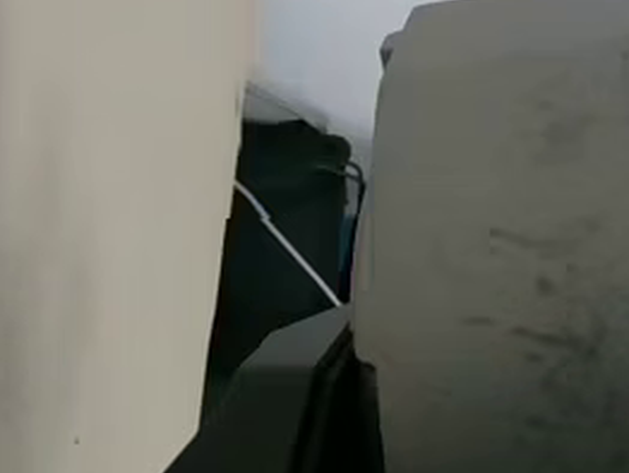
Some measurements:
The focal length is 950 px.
Seen from the camera, pixel 224,457 lies at a depth of 2.8 inches.
The segment joining pixel 15,445 and pixel 622,382 has a length of 7.5 inches.
Pixel 402,253 has a depth from the camera of 3.3 inches.
In this image, the depth of pixel 73,140 is roughly 10.1 inches.
Of pixel 423,114 and pixel 15,445, the one farther from the camera is pixel 15,445.
By my estimate, pixel 538,126 is 3.5 inches from the camera.
